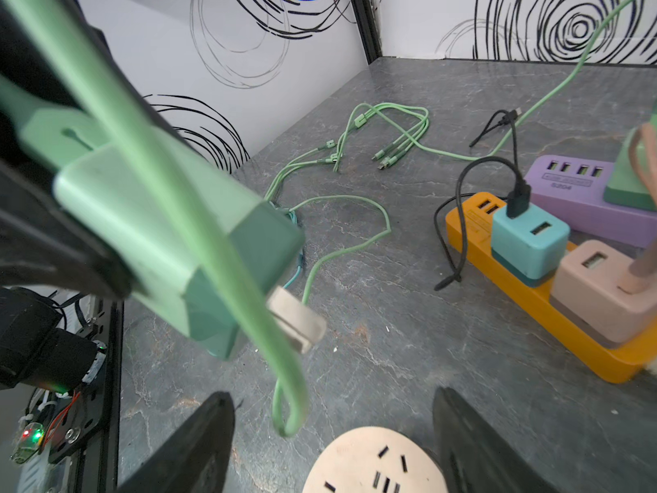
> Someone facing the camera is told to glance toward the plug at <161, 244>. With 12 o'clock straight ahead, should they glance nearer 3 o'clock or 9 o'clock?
3 o'clock
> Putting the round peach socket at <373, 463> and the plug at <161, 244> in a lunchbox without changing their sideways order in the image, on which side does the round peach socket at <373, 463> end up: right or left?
right
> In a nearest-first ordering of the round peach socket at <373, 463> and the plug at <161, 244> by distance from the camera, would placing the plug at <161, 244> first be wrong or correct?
correct
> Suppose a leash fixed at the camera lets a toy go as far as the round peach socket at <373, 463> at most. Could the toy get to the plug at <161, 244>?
yes
